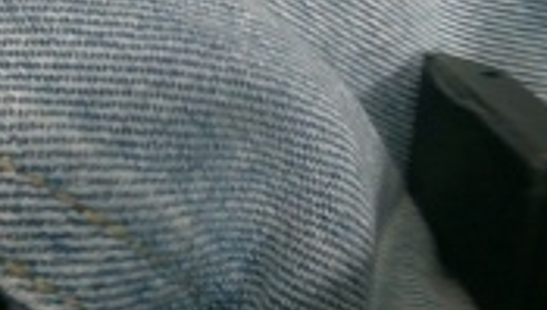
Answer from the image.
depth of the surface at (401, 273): 0.08 m.
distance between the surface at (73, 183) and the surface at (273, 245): 0.02 m.
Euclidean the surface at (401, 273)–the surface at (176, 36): 0.04 m.
